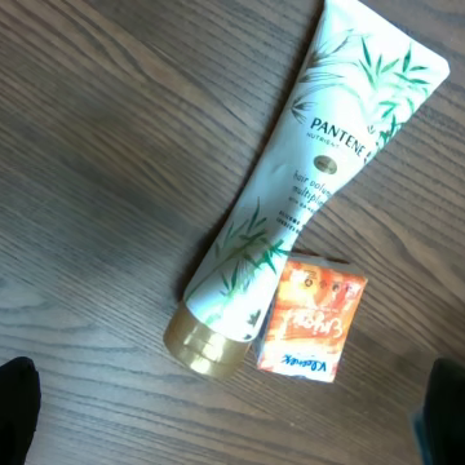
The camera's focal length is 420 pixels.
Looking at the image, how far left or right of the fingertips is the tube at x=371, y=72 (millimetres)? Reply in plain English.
Compared with the fingertips, the tube at x=371, y=72 sits off to the side by 75mm right.
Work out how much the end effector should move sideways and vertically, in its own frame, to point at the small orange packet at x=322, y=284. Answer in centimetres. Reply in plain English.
The in-plane displacement from the gripper axis to the small orange packet at x=322, y=284 amounts to 5.8cm right and 6.4cm down.
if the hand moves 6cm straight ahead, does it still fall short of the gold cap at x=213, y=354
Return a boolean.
True
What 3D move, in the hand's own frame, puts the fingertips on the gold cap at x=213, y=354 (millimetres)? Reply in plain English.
The hand-frame displacement from the fingertips to the gold cap at x=213, y=354 is 5mm left, 87mm down and 105mm forward.
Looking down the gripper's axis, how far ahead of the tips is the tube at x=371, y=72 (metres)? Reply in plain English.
Measured along the approach axis, the fingertips are short of the tube at x=371, y=72 by 0.156m.
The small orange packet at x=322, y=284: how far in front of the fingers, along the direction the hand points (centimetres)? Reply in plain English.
To be level with the small orange packet at x=322, y=284, the gripper must still advance 13.9cm.
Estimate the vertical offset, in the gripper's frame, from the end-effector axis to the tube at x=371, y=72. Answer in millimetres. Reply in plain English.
The TCP, moving up or down in the tool frame to center on the tube at x=371, y=72, needs to go 52mm up.
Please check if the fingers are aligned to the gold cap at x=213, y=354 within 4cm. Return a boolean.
False
